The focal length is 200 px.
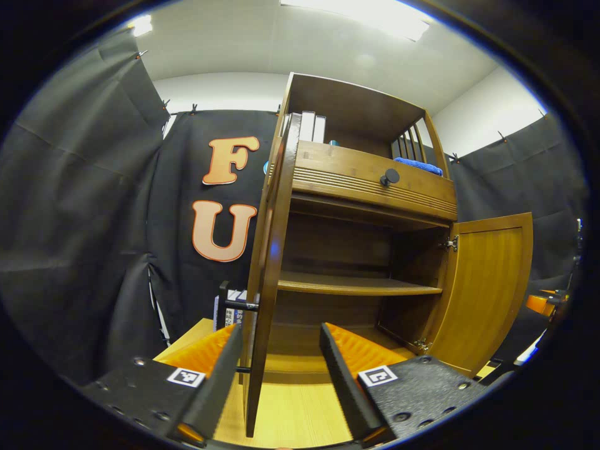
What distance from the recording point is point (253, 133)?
0.777 m

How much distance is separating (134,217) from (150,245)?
17.3 centimetres

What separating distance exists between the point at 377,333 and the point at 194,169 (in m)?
1.006

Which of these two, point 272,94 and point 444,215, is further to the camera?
point 272,94

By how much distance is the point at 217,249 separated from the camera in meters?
0.742

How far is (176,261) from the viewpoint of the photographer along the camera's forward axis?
75.4cm

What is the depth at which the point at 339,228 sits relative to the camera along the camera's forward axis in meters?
0.594

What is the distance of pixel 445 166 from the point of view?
1.328ft

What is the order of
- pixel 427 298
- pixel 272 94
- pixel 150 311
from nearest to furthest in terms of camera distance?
pixel 427 298
pixel 150 311
pixel 272 94

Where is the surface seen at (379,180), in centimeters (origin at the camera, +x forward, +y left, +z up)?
(32.6, -14.1, 8.8)

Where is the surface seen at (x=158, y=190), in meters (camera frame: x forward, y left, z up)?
(0.728, 0.634, 0.181)

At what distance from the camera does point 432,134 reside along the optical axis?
451 mm

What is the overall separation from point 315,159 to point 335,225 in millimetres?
312

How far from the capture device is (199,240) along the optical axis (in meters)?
0.730

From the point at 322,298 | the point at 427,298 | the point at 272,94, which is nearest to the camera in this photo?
the point at 427,298

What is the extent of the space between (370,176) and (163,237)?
84.5cm

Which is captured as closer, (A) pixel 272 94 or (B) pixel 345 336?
(B) pixel 345 336

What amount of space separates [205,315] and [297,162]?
2.742ft

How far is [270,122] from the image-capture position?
787 mm

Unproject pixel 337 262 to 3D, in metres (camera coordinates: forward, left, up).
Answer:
(0.597, -0.116, -0.129)

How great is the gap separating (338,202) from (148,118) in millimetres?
1147

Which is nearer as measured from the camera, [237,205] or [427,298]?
[427,298]

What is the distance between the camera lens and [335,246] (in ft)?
1.950
